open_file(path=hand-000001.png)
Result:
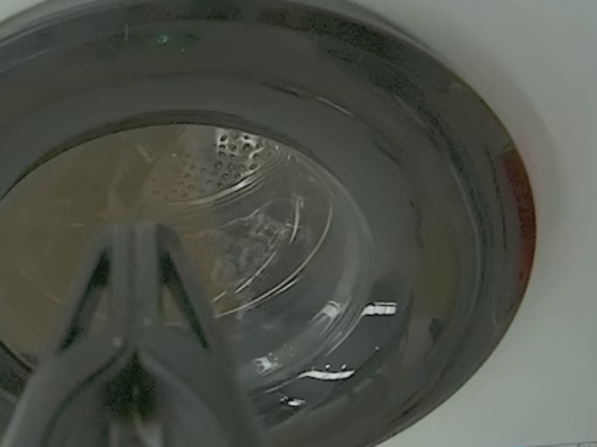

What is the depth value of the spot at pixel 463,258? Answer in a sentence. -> The distance between the lens and the spot at pixel 463,258 is 526 millimetres.
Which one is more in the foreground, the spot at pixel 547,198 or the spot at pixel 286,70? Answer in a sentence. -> Of the spot at pixel 547,198 and the spot at pixel 286,70, the lower depth value goes to the spot at pixel 286,70.
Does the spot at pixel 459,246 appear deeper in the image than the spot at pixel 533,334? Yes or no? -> No.
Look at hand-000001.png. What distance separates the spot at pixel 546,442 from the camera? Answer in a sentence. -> The spot at pixel 546,442 is at a depth of 767 millimetres.
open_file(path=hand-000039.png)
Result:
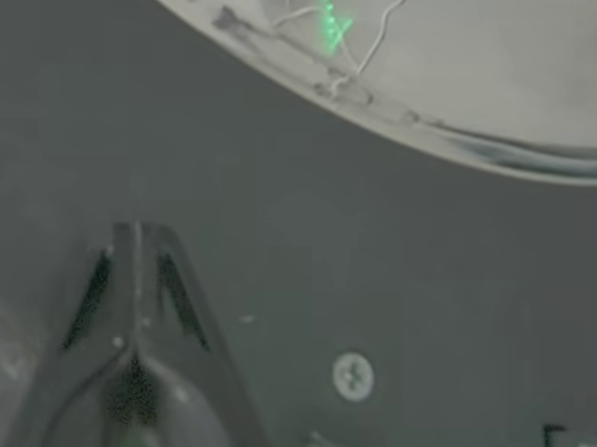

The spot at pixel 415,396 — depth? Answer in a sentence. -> The z-distance from the camera to the spot at pixel 415,396 is 147 millimetres.
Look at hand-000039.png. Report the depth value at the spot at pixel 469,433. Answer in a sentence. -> Measured from the camera, the spot at pixel 469,433 is 151 millimetres away.
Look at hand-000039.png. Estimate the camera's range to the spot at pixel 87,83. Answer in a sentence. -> From the lens, the spot at pixel 87,83 is about 129 millimetres away.
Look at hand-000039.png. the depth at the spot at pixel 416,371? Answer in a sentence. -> The spot at pixel 416,371 has a depth from the camera of 149 millimetres.
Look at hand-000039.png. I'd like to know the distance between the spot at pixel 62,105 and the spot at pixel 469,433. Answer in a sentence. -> The distance from the spot at pixel 62,105 to the spot at pixel 469,433 is 102 millimetres.
